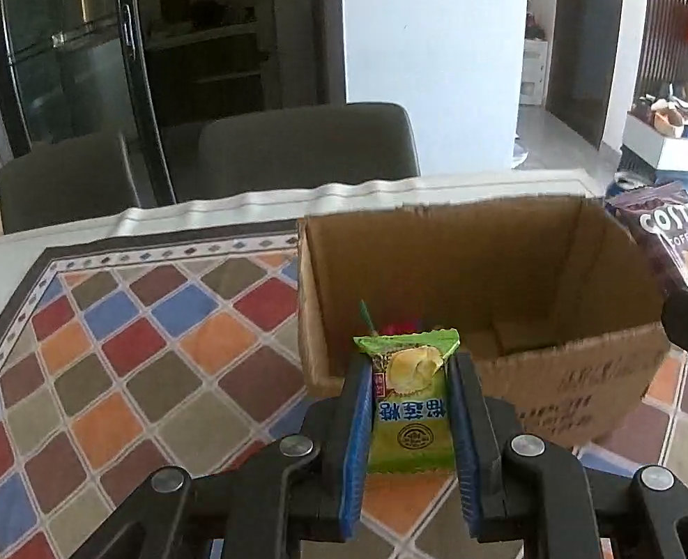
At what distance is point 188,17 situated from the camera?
9.119ft

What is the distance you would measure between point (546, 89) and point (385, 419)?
12.413 feet

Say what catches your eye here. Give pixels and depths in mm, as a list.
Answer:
- open cardboard box [486,264]: 339 mm
- small green candy packet [413,396]: 115 mm

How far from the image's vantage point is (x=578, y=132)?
9.031 feet

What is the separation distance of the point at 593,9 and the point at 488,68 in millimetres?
2088

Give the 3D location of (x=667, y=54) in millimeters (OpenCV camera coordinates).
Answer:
(1841, -1324, 1709)

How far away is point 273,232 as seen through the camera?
58.5cm

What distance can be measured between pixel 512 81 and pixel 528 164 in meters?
1.179

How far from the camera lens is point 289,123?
67.1cm

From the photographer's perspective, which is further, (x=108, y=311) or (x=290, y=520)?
(x=108, y=311)

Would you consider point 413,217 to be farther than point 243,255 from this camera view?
No

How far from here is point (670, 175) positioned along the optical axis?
72.03 inches

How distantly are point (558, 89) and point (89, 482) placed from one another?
376.2 cm

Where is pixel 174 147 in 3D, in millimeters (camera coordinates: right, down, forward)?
(-1278, -942, 2892)

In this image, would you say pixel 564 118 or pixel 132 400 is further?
pixel 564 118

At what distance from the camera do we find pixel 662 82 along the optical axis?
1.826 meters

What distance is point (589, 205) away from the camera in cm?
29.9

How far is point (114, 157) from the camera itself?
74.4 centimetres
